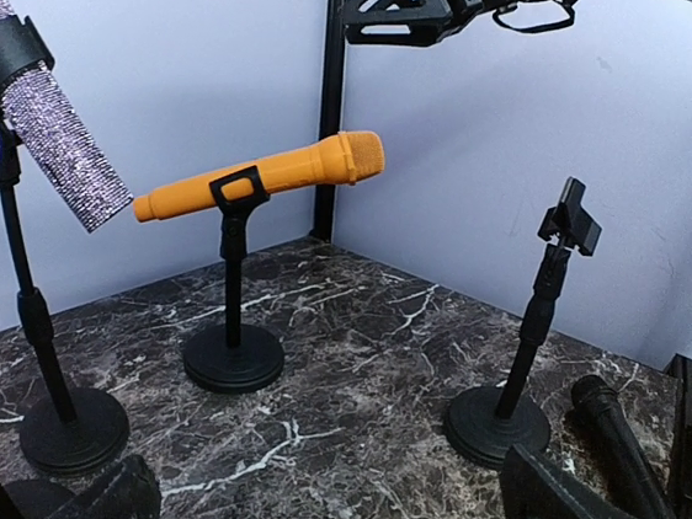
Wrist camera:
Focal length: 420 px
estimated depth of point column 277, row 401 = 40 centimetres.
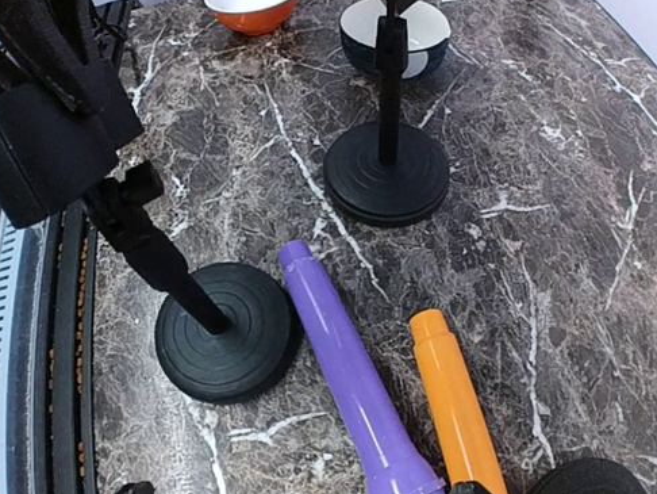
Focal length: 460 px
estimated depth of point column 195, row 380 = 31 centimetres.
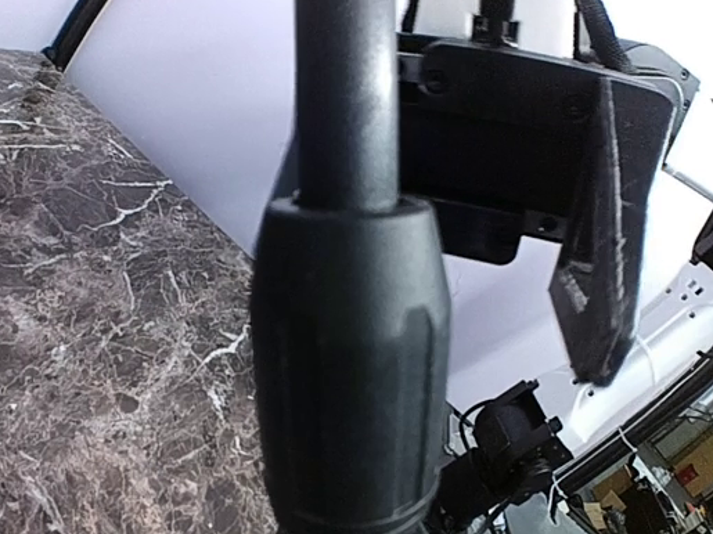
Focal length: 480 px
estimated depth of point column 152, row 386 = 30 centimetres.
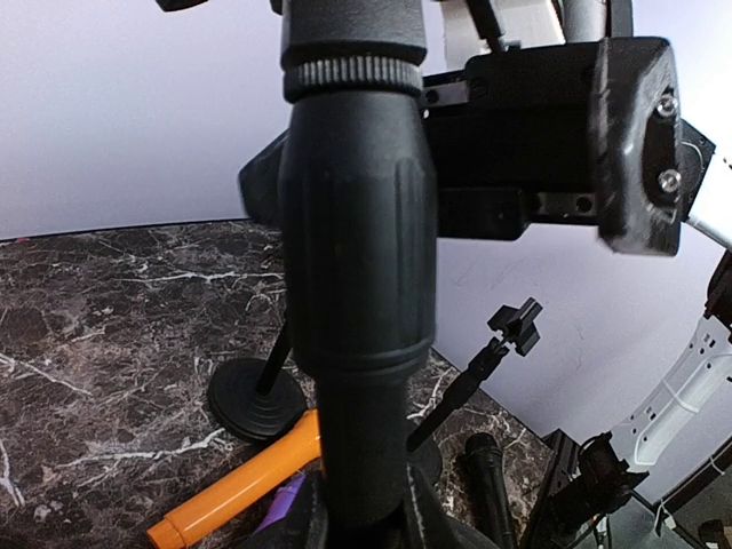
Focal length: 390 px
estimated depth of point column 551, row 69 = 10 centimetres.
